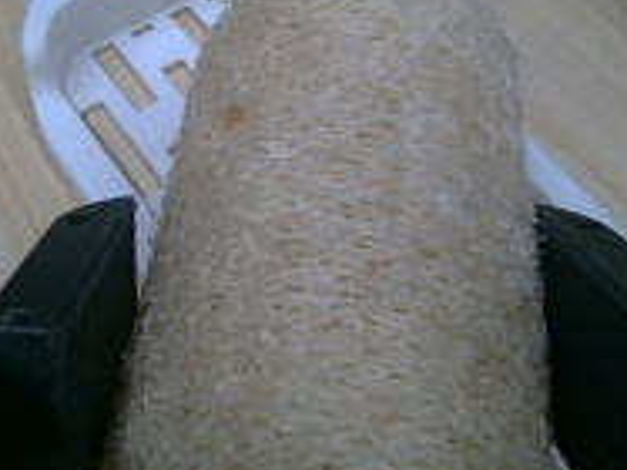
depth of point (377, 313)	69 millimeters
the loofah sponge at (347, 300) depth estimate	70 millimeters
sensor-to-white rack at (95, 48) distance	137 millimeters
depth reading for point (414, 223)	74 millimeters
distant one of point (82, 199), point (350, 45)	point (82, 199)
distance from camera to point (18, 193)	126 millimeters
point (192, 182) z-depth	83 millimeters
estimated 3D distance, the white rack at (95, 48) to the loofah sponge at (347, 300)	92 millimeters
